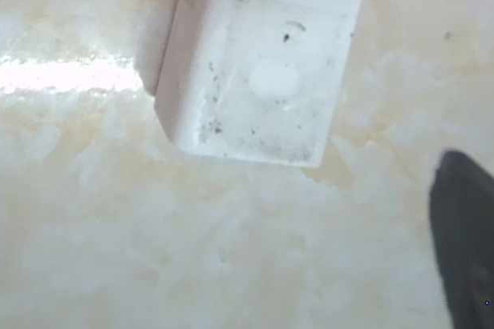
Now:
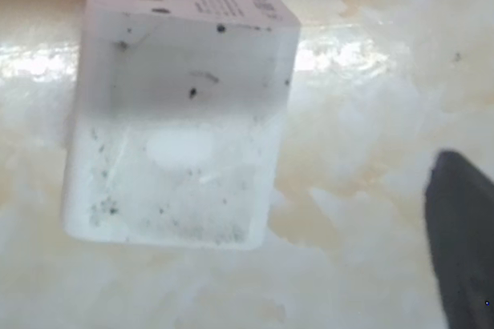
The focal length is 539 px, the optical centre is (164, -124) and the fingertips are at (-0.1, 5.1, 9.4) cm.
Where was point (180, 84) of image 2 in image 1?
[277, 30]
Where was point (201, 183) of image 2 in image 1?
[284, 111]
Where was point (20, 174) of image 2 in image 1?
[110, 112]
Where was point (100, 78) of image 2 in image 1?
[220, 20]
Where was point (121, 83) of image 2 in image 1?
[235, 26]
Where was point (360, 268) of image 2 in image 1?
[364, 206]
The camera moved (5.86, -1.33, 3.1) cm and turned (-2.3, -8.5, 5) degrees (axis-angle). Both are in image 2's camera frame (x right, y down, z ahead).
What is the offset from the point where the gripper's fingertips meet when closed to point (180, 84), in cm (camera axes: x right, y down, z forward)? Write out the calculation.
Same point in image 1: (277, 30)
Lens distortion: small
Corrected for the turn = (277, 30) rotated by (2.3, 8.5, -5) degrees = (375, -1)
Shift in x = 375 - 180 = 195 px
Pixels from centre = 375 - 164 = 211 px
Depth = (focal length * move right - pixels from centre * move ahead) / shift = (539 * 5.86 - 211 * 3.1) / 195 = (3158.54 - 654.1) / 195 = 2504.44 / 195 = 12.8 cm
Right of the camera ~ 0.4 cm
Down from the camera ~ 4.7 cm
From the fingertips = (right, down, depth) - fingertips = (0.4, 4.7, 12.8) - (-0.1, 5.1, 9.4) = (0.5, -0.4, 3.4) cm
Would closing now pinch that exact spot? no
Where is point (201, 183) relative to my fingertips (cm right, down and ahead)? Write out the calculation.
Same point in image 1: (284, 111)
Lens distortion: small
Corrected for the turn = (284, 111) rotated by (2.3, 8.5, -5) degrees = (389, 81)
Shift in x = 389 - 201 = 188 px
Pixels from centre = 389 - 164 = 225 px
Depth = (focal length * move right - pixels from centre * move ahead) / shift = (539 * 5.86 - 225 * 3.1) / 188 = (3158.54 - 697.5) / 188 = 2461.04 / 188 = 13.1 cm
Right of the camera ~ 0.9 cm
Down from the camera ~ 7.0 cm
From the fingertips = (right, down, depth) - fingertips = (0.9, 7.0, 13.1) - (-0.1, 5.1, 9.4) = (1.0, 1.9, 3.7) cm
Would closing now pinch that exact spot? no
